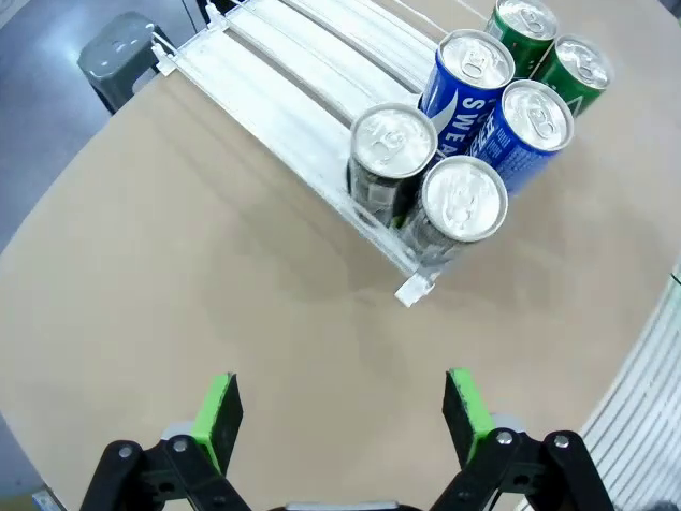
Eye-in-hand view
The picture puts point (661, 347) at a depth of 14 inches.
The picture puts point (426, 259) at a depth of 11 inches.
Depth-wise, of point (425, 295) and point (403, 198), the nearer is point (403, 198).
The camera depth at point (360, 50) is 15 inches.
